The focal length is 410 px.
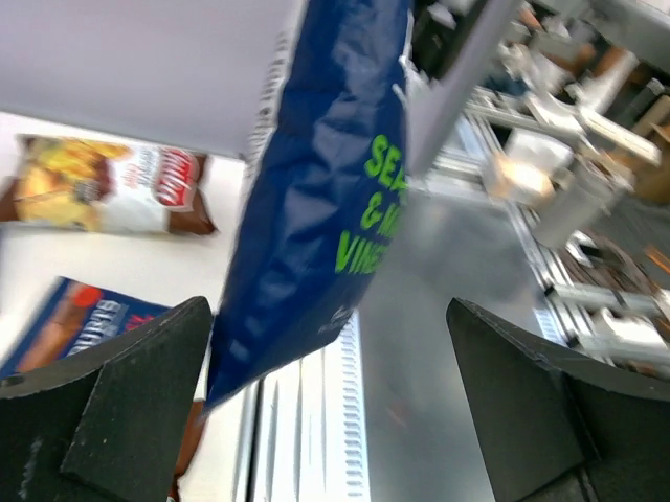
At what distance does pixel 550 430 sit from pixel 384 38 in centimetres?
11.3

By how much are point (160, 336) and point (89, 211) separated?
54.0 cm

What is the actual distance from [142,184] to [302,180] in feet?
1.739

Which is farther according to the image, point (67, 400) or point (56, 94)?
point (56, 94)

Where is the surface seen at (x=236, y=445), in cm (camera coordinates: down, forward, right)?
(21.2, 45.1, -11.2)

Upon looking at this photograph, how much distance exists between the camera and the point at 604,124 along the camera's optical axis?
267.0cm

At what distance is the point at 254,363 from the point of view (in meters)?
0.134

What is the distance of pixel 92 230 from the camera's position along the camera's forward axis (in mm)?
577

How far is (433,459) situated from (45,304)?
507 millimetres

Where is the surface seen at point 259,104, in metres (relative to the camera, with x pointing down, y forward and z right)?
(-0.288, 0.777, -0.148)

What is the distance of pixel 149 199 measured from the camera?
0.572 metres

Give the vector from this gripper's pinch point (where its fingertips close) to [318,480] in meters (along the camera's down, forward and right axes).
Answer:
(0.231, 0.299, -0.018)

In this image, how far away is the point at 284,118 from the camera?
0.130 m

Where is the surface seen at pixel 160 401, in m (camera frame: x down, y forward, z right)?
(0.038, 0.106, -0.046)

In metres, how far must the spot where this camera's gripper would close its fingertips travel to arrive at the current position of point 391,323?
0.488

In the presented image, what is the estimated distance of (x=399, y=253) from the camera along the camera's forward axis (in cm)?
73.0

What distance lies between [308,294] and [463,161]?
970mm

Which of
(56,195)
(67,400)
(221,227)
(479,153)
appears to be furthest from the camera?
(479,153)

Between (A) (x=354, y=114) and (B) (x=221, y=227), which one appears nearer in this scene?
(A) (x=354, y=114)

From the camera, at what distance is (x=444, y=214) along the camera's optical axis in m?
0.845

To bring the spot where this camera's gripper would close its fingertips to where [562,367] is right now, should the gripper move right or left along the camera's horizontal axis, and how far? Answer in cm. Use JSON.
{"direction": "right", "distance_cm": 4.9}

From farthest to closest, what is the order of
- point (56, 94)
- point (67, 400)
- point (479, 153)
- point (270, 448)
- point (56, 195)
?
point (479, 153), point (56, 94), point (56, 195), point (270, 448), point (67, 400)

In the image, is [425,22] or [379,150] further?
[425,22]

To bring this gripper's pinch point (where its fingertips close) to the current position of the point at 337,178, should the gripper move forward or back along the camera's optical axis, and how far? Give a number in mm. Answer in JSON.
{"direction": "back", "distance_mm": 27}

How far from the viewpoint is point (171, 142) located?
0.825 meters

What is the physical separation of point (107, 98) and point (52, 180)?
0.299 m

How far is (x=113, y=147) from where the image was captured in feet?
1.953
